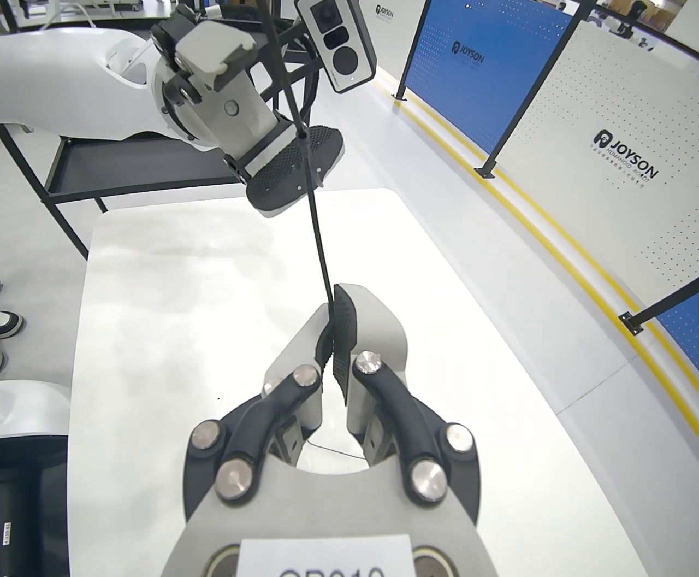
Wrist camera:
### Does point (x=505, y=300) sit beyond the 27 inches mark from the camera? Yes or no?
Yes

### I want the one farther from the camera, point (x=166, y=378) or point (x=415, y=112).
Point (x=415, y=112)

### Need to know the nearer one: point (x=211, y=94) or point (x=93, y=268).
Point (x=211, y=94)

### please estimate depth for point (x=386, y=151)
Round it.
About 76 inches

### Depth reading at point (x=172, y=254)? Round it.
About 16 inches

